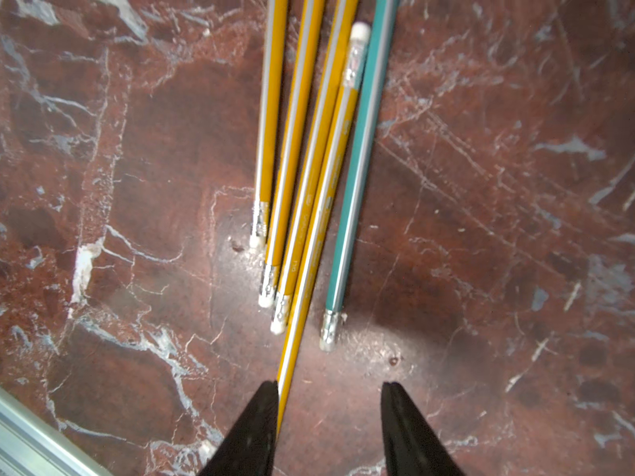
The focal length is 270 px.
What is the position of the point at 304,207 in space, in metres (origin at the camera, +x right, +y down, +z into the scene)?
(-0.005, -0.012, 0.111)

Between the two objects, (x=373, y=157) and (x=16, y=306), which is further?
(x=16, y=306)

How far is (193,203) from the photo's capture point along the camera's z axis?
12.7cm

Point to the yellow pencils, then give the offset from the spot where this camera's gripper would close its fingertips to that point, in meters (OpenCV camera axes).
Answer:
(293, 162), offset (-0.015, -0.080, 0.015)

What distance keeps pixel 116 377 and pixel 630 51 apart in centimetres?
26.5

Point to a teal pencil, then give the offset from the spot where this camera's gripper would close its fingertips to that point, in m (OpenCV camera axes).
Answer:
(355, 185), offset (0.010, -0.070, 0.010)

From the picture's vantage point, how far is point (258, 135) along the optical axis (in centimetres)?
11.5

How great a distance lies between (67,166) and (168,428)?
14.3cm

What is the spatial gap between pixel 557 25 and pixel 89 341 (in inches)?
9.96

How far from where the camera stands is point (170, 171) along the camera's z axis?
127mm

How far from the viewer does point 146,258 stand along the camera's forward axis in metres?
0.139

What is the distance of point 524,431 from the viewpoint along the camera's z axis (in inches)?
4.43

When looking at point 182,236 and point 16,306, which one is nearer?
point 182,236

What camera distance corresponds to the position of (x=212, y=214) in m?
0.126

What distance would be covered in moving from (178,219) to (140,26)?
7.7cm

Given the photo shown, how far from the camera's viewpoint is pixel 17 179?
0.148 metres

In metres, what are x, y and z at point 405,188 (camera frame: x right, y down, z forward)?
(0.035, -0.018, 0.105)

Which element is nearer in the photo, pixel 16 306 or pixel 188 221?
pixel 188 221

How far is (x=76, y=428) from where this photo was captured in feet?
0.579
